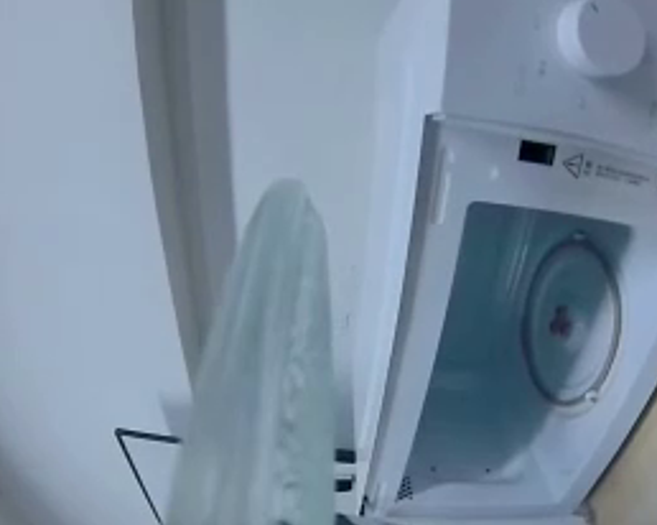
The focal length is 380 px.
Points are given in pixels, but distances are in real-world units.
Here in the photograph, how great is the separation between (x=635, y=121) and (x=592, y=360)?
25.1 cm

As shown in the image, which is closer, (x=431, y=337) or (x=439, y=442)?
(x=431, y=337)

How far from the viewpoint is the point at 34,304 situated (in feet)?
3.364

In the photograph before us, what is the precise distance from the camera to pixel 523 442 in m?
0.400

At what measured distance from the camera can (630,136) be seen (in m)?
0.171

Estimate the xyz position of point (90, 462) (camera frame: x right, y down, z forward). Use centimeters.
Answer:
(-109.5, 87.9, 140.8)

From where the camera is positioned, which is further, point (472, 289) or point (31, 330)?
point (31, 330)

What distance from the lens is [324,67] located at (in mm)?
860

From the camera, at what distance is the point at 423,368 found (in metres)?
0.260

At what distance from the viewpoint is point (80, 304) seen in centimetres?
101.6

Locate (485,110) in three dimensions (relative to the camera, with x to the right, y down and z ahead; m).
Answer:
(0.072, -0.071, 0.172)

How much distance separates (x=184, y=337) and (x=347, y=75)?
0.830 m

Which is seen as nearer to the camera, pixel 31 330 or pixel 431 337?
pixel 431 337

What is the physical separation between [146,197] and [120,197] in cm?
7.0

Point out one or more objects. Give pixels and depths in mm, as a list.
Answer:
- microwave (569, 296): 385 mm

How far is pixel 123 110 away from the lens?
0.775m

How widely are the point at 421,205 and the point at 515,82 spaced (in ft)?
0.267

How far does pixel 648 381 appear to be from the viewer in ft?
0.852
